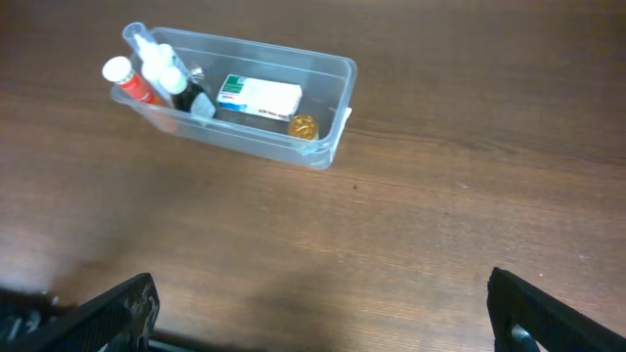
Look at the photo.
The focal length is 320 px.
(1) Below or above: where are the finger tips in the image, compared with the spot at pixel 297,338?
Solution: above
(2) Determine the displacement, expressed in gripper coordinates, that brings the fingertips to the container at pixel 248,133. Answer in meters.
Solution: left: 0.079 m; down: 0.047 m; forward: 0.312 m
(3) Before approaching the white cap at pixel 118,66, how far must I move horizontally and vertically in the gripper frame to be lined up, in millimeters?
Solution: left: 242 mm; up: 31 mm
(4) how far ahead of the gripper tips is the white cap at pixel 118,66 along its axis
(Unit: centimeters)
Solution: 34.1 cm
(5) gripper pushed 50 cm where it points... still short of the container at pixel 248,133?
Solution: nope
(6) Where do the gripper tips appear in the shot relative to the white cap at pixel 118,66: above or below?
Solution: below
